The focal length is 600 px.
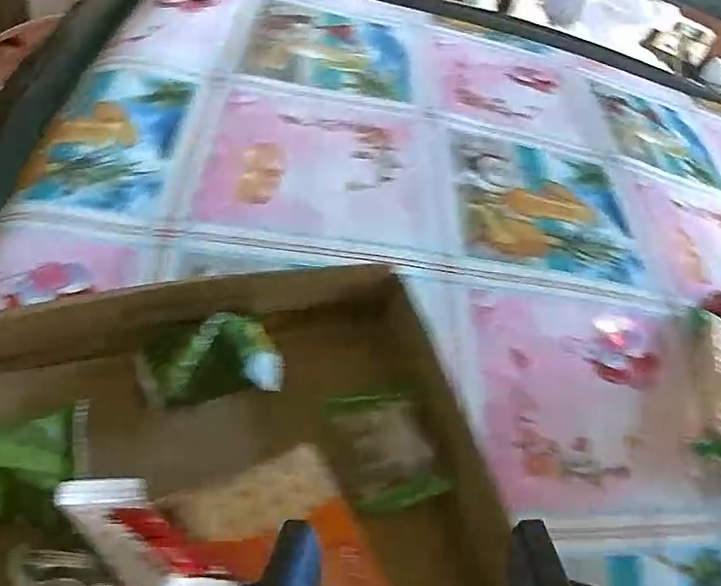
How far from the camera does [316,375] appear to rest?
260 millimetres

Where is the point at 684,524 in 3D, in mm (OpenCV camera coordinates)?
(162, 112, 250)

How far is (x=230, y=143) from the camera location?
1.151 ft

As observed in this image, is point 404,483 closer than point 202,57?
Yes

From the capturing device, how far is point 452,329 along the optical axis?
29.7 cm

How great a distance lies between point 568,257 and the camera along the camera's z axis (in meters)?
0.350

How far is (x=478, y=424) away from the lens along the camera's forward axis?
0.266m

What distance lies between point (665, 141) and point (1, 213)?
0.523 metres

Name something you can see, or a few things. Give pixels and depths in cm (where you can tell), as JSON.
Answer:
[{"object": "clear green-edged packet", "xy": [383, 450]}, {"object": "cardboard box", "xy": [186, 318], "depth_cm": 24.4}, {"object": "white-and-red packet", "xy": [125, 521], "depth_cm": 17.5}, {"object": "round table", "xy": [320, 162], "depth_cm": 35.6}]

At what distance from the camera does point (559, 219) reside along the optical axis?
0.372 metres

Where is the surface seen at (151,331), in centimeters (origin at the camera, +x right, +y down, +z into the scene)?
(-8.9, 1.5, 24.3)

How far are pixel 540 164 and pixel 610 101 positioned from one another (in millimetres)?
169

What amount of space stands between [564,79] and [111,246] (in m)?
0.419

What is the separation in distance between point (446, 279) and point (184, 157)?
16.7 centimetres

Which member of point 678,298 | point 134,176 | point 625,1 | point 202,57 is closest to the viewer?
point 134,176

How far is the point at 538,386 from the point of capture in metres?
0.286

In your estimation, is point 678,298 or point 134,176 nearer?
point 134,176

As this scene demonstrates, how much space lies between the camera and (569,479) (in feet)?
0.840
